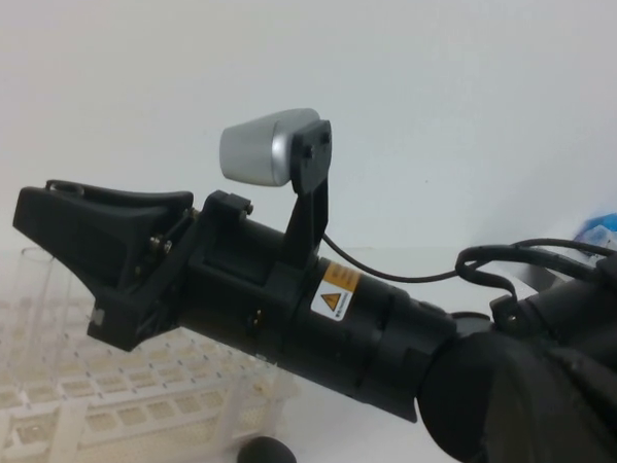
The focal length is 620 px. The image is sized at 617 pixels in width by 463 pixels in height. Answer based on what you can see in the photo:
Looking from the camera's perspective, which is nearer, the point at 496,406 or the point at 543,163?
the point at 496,406

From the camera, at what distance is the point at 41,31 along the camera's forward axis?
0.438 metres

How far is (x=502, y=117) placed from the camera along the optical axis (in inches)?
27.60

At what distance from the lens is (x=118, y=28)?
1.514 feet

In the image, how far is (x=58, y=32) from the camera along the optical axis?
0.443 metres

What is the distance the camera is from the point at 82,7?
44.4cm

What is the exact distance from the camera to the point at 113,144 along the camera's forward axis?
1.634ft

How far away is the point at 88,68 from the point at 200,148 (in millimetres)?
113

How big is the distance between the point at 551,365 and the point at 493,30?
0.598 m

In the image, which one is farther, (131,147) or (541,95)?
(541,95)

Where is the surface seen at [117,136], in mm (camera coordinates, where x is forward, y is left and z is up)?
(497, 151, 76)

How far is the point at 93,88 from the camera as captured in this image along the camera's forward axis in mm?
472

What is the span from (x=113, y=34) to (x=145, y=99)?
5.4 centimetres

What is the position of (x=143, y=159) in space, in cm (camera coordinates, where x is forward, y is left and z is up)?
(51.6, 13.6, 5.9)

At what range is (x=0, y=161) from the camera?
0.464 metres

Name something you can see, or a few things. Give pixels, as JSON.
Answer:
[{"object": "rack", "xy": [113, 420]}]

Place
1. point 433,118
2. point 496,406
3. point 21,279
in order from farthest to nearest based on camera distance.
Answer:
point 433,118 > point 21,279 > point 496,406

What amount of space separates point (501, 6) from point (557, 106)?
0.167 m
